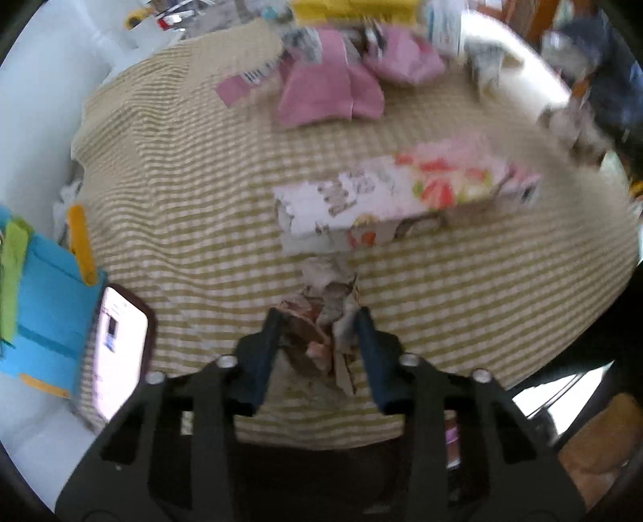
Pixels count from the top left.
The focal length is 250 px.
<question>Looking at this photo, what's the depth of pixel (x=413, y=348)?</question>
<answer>13.9 cm.</answer>
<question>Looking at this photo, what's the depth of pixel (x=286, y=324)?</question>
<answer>11.4 cm.</answer>
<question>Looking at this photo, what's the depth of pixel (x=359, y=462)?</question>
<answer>11.9 cm.</answer>
